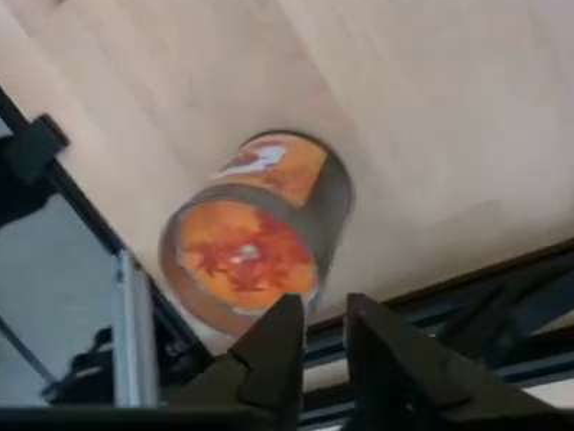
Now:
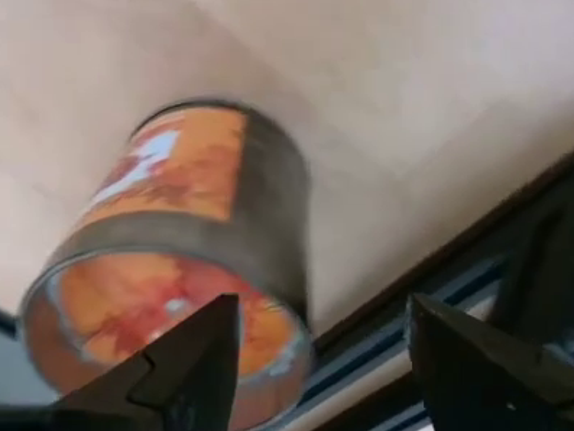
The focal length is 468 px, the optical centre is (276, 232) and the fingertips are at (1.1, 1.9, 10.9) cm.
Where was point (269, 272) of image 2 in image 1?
[316, 244]
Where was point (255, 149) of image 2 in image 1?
[325, 175]
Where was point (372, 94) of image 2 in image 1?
[413, 167]
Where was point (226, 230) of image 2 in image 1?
[300, 213]
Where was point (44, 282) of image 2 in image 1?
[190, 204]
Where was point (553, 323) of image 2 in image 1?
[471, 351]
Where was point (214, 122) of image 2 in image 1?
[309, 152]
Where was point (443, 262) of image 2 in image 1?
[421, 296]
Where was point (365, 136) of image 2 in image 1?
[399, 192]
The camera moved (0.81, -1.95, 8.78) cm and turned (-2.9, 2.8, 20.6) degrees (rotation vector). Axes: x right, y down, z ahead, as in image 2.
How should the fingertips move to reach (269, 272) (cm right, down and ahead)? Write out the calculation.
In image 1: (316, 244)
Lens distortion: small
With the camera's turn undone = (316, 244) rotated by (2.9, -2.8, -20.6) degrees = (291, 210)
Shift in y = 210 - 272 = -62 px
Pixels from centre = 210 - 232 = -22 px
Depth = (focal length * move down - pixels from centre * move ahead) / shift = (468 * (-1.95) - (-22) * 8.78) / (-62) = (-912.6 - (-193.16)) / (-62) = -719.44 / (-62) = 11.6 cm
Right of the camera = (x - centre x) * depth / focal length = (269 - 276) * 11.6 / 468 = -0.2 cm
Down from the camera = (y - centre y) * depth / focal length = (272 - 232) * 11.6 / 468 = 1.0 cm
Offset = (right, down, depth) - fingertips = (-0.2, 1.0, 11.6) - (1.1, 1.9, 10.9) = (-1.3, -0.9, 0.7) cm
Between the fingers? maybe
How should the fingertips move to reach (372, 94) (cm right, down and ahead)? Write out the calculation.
In image 1: (413, 167)
Lens distortion: small, but the shift is too small to rely on once the turn is undone
Depth by eye: about 17.2 cm
Right of the camera = (x - centre x) * depth / focal length = (372 - 276) * 17.2 / 468 = 3.5 cm
Down from the camera = (y - centre y) * depth / focal length = (94 - 232) * 17.2 / 468 = -5.1 cm
Offset = (right, down, depth) - fingertips = (3.5, -5.1, 17.2) - (1.1, 1.9, 10.9) = (2.4, -7.0, 6.3) cm
Between the fingers? no
